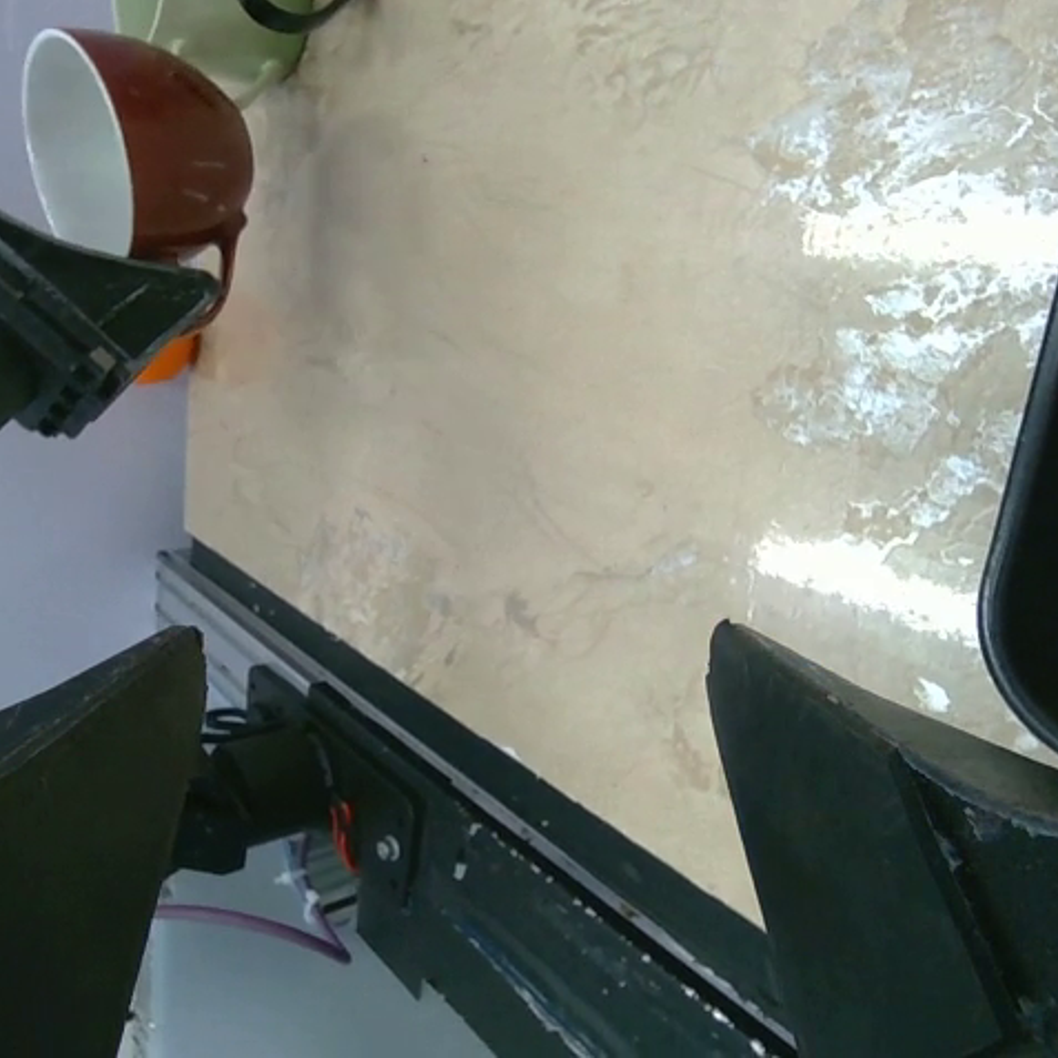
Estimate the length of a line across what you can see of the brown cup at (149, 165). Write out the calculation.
True size: about 12.5 cm
Edges: (23, 94), (244, 218)
Apparent size = sqrt((244 - 23)^2 + (218 - 94)^2) = 253 px
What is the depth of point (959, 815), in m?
0.073
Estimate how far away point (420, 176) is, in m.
0.433
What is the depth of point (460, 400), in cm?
42.3
